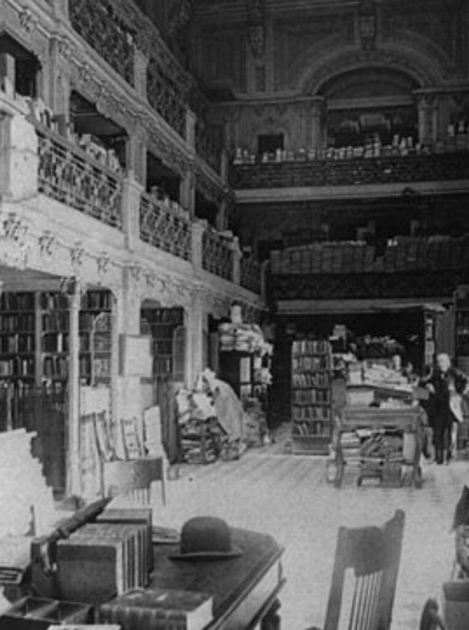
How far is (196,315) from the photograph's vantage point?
1112 cm

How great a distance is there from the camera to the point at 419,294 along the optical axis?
14.0m

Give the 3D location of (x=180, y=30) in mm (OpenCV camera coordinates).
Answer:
(-1030, -5562, 13345)

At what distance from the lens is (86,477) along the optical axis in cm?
739

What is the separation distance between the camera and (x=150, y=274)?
9.24 metres

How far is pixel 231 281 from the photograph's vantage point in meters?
12.8

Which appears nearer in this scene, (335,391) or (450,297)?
(335,391)

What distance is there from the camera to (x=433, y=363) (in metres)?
10.3

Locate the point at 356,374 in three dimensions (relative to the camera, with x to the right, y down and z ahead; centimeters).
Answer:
(157, 76, 855)

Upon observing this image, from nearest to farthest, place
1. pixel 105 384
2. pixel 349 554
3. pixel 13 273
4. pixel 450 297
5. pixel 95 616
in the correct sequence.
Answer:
pixel 95 616
pixel 349 554
pixel 13 273
pixel 105 384
pixel 450 297

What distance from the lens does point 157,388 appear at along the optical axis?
10.0 m

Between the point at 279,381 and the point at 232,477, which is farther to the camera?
the point at 279,381

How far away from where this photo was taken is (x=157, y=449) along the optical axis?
8.70m

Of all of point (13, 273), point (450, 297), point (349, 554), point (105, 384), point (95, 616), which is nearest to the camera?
point (95, 616)

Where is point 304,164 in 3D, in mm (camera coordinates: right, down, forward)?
(1534, -3255, 14569)

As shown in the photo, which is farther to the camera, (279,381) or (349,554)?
(279,381)

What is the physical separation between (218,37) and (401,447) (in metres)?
10.9

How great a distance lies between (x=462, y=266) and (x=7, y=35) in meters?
9.74

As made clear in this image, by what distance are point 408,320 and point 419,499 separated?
8571mm

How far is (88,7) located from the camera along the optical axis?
898 cm

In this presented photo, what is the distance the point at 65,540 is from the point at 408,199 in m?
13.3

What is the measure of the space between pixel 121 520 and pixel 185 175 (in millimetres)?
10890

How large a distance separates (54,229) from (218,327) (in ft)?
19.3
